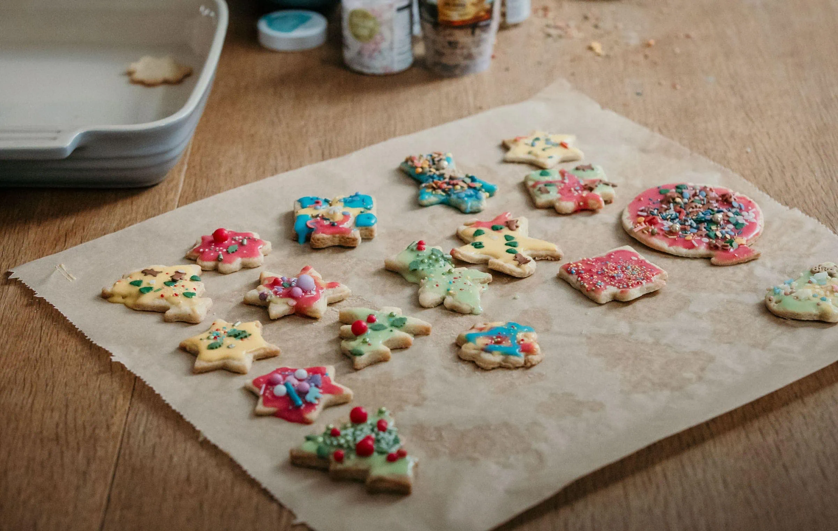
### From where this photo was taken, how far away is the yellow iced star cookie at [504, 245]? (Unit: centimetres)
around 65.7cm

### Measure the straight-line distance from the blue iced star cookie at [447, 183] to the yellow iced star cookie at [504, 245]. (Unit: centimetres)
around 6.9cm

### Figure out the length of the yellow iced star cookie at [504, 245]. (Unit: centimetres)
around 5.7cm

